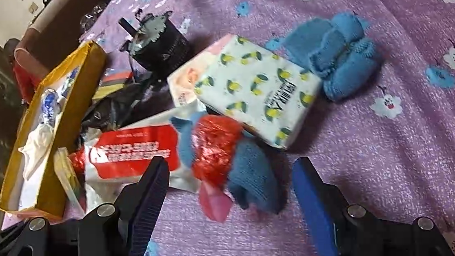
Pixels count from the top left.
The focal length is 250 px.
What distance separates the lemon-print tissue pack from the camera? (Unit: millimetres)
around 158mm

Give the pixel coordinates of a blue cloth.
<339, 58>

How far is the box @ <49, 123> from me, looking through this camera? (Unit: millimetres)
around 369mm

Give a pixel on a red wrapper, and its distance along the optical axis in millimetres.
<229, 160>, 135mm

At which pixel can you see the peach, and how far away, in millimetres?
No peach in view, so I can't say.

